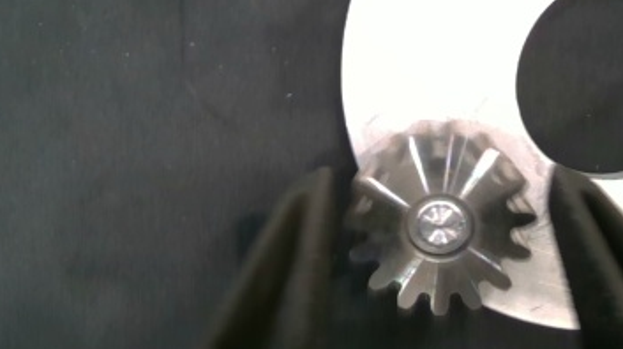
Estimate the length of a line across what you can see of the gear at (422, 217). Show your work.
Physical size ≈ 3.4 cm
Edge pixels: (352, 207), (511, 230)
Size in the image = sqrt((511 - 352)^2 + (230 - 207)^2) = 161 px
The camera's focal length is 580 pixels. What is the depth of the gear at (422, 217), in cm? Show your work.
Distance from the camera = focal length * physical size / size in the image = 580 * 3.4 / 161 = 12.2 cm
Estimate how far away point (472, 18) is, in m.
0.14
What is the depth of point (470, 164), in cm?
11.9
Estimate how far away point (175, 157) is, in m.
0.16
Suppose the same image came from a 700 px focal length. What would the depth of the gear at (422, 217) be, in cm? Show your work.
Distance from the camera = focal length * physical size / size in the image = 700 * 3.4 / 161 = 14.8 cm
